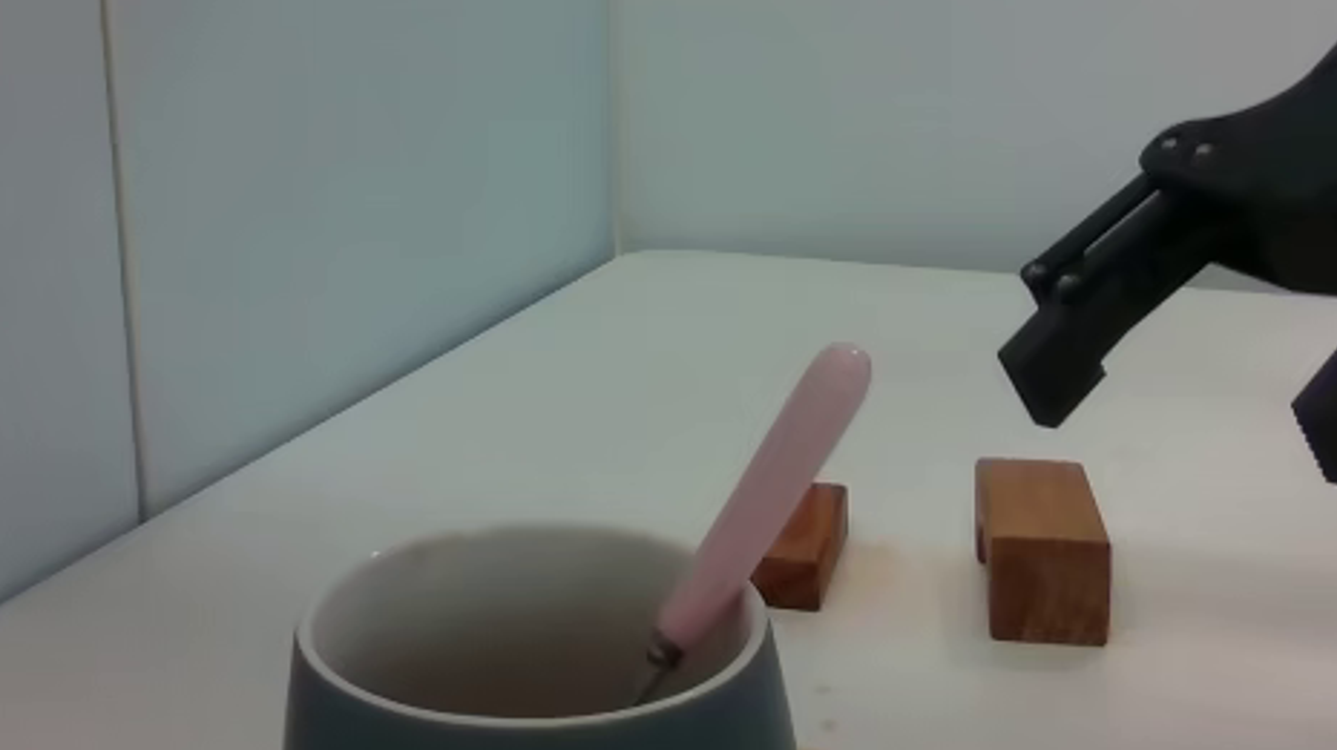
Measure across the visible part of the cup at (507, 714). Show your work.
True span ≈ 7.9 cm
Edges: (288, 714), (786, 714)
Span in the image = 786 - 288 = 498 px
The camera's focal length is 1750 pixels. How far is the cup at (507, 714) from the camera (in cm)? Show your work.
Depth = focal length * true span / span in the image = 1750 * 7.9 / 498 = 27.8 cm
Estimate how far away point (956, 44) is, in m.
0.82
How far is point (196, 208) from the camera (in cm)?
58.6
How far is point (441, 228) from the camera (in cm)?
73.6
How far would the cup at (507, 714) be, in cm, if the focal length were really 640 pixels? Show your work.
Depth = focal length * true span / span in the image = 640 * 7.9 / 498 = 10.2 cm
